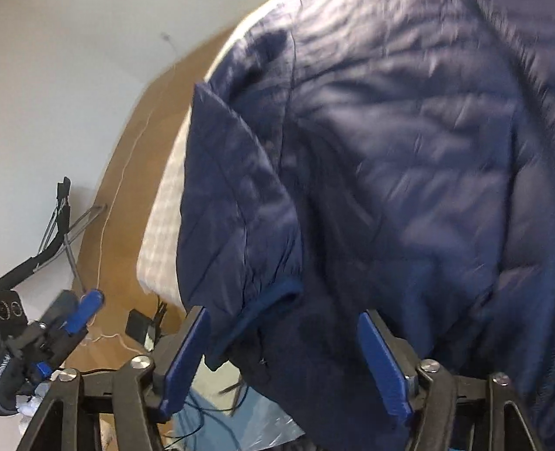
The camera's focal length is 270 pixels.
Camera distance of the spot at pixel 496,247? ~10.0 centimeters
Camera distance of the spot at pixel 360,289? ~14.2 centimeters
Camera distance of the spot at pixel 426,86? ~13.7 centimeters
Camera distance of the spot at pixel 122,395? ~5.6 centimeters
